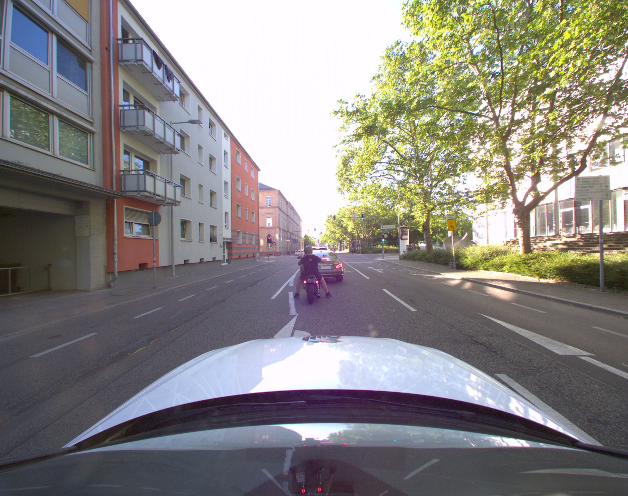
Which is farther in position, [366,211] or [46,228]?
[366,211]

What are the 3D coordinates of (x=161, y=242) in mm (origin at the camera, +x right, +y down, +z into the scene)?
(-8359, -223, 12534)

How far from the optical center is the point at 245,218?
26333mm

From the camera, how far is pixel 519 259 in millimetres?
10665

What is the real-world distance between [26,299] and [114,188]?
4665 mm

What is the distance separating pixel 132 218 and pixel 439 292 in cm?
1350

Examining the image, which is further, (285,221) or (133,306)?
(285,221)

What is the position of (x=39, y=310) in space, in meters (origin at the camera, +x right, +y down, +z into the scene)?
(-7.45, 1.68, 6.27)

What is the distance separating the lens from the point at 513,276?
1040 centimetres

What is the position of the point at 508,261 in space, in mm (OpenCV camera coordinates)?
(9020, 721, 11136)

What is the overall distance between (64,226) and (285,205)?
50258 millimetres

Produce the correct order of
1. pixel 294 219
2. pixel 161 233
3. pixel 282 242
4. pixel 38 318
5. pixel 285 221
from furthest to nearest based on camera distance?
pixel 294 219 → pixel 285 221 → pixel 282 242 → pixel 161 233 → pixel 38 318

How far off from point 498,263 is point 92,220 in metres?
17.9

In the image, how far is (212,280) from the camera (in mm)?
12281

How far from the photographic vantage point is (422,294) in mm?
7604

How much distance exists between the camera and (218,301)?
728 cm

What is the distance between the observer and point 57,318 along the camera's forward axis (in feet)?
18.8

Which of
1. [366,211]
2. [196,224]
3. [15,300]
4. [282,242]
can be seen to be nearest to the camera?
[15,300]

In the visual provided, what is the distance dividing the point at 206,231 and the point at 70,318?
1209cm

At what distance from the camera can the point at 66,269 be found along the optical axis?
29.6ft

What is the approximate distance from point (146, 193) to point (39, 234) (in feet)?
13.1

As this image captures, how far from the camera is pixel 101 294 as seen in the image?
27.7ft

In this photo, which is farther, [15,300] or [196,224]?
[196,224]
